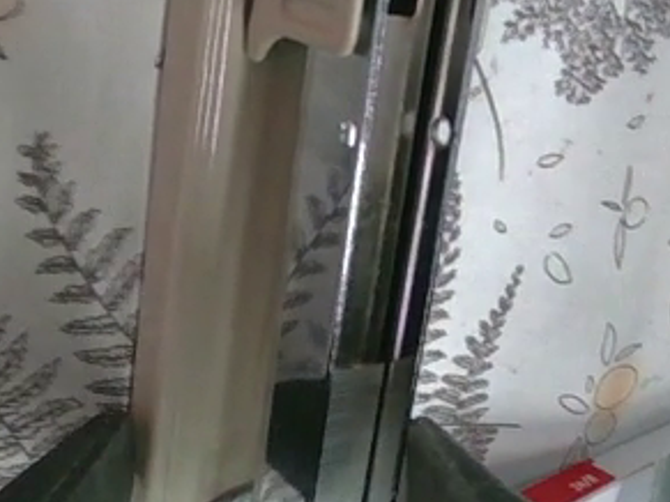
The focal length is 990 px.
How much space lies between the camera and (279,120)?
12.7 centimetres

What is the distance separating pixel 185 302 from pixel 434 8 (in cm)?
4.8

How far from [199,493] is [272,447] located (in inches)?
0.55

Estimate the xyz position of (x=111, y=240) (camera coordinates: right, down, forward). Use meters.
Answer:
(-0.031, -0.001, 0.136)

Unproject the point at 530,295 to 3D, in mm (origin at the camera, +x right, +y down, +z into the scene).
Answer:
(37, 9, 190)

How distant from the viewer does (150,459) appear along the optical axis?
13.6 centimetres

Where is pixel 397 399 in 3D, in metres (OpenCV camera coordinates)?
(0.008, 0.020, 0.135)

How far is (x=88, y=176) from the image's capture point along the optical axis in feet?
0.428

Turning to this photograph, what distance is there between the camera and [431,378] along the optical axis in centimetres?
18.3

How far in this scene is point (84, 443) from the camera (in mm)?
124

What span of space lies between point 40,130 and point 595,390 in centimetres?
13.6

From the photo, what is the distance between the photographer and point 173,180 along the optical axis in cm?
12.5

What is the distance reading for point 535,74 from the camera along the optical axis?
169 mm

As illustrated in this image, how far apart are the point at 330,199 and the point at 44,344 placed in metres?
0.046

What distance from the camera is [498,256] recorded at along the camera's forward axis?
7.11 inches

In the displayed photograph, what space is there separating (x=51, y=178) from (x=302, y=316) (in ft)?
0.122

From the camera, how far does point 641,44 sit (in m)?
0.181

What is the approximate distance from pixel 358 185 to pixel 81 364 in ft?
0.162
